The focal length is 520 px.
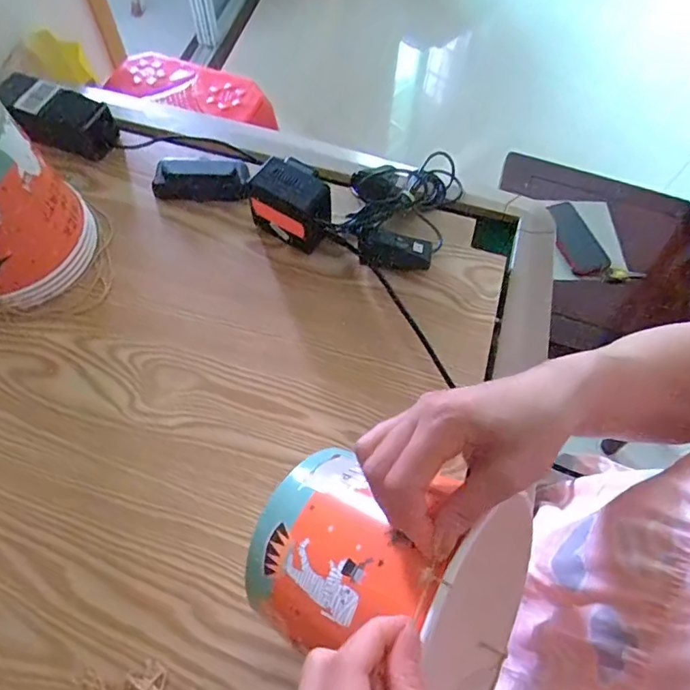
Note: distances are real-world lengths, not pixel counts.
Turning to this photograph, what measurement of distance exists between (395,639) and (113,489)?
314 millimetres

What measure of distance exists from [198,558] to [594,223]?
954 mm

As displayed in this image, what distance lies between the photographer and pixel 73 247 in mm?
532

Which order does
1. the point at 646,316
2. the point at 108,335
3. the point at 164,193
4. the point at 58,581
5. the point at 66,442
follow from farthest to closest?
1. the point at 646,316
2. the point at 164,193
3. the point at 108,335
4. the point at 66,442
5. the point at 58,581

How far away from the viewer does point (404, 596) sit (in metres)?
0.262

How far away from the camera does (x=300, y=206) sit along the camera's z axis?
533 millimetres

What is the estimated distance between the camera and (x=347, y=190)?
60.9 centimetres

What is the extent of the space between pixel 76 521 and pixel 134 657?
0.120 m

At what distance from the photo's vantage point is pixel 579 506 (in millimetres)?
466

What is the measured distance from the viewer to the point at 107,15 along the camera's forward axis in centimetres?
128.2

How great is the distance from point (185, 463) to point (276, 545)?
17.9 cm

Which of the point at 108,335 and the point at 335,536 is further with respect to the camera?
the point at 108,335

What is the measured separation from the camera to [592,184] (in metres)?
1.076

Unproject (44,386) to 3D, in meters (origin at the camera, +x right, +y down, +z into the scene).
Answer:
(-0.285, 0.040, 0.493)

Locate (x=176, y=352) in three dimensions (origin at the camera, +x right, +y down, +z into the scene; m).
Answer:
(-0.167, 0.008, 0.515)

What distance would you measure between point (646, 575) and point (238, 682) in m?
0.296

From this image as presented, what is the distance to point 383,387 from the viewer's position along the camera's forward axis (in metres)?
0.504

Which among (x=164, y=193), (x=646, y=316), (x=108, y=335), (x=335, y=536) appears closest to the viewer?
(x=335, y=536)

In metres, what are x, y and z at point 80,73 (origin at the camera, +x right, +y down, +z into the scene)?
(-0.546, -0.560, 1.071)

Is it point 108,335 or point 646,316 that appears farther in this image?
point 646,316

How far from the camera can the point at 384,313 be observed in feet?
1.778

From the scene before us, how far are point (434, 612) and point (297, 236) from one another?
400 mm

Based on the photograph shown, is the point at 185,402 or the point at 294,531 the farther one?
the point at 185,402
